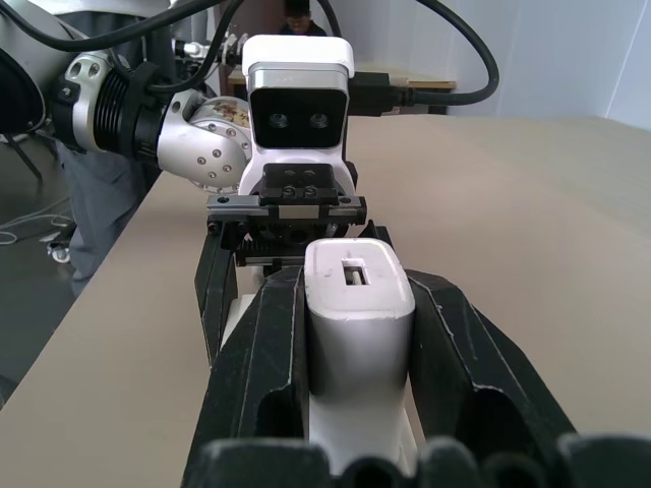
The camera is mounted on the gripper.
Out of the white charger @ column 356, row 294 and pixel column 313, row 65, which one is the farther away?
Pixel column 313, row 65.

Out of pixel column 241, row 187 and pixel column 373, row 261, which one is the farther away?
Pixel column 241, row 187.

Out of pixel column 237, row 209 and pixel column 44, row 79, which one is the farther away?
Pixel column 44, row 79.

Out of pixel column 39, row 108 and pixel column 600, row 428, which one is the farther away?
Pixel column 39, row 108.

